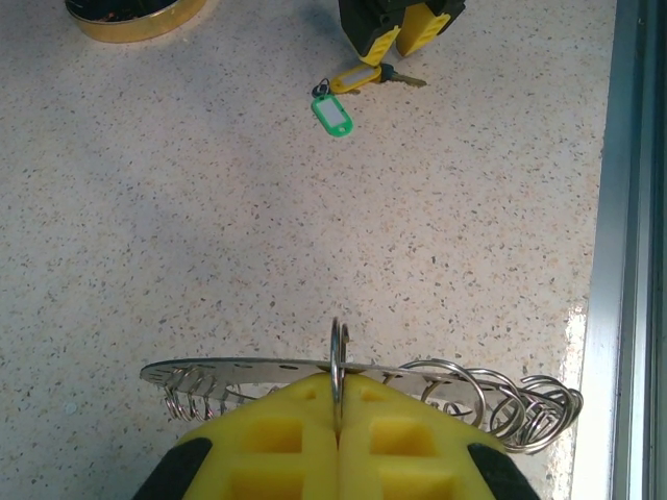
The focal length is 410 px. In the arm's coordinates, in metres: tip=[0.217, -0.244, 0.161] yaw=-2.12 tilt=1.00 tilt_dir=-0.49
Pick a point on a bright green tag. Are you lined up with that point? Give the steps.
Bright green tag: pixel (327, 108)
Spot straight below the gripper: (363, 448)
Offset right in the image ~ -0.024 m
Offset up in the image ~ 0.259 m
Image right, in the arm's axes = (cos(yaw), sin(yaw)) = (cos(-2.12), sin(-2.12)) = (-0.522, -0.853)
Image up, in the arm's axes = (-sin(yaw), cos(yaw)) = (0.853, -0.522)
Move = offset right * image right + offset up * image up = -0.024 * (-0.522, -0.853) + 0.259 * (0.853, -0.522) = (0.233, -0.115) m
Goal = tip + move = (0.217, -0.244) + (0.233, -0.115) = (0.450, -0.359) m
Length of the move = sqrt(0.233**2 + (-0.115)**2) = 0.260 m
Lined up (within 0.02 m)? 0.260 >= 0.02, so no
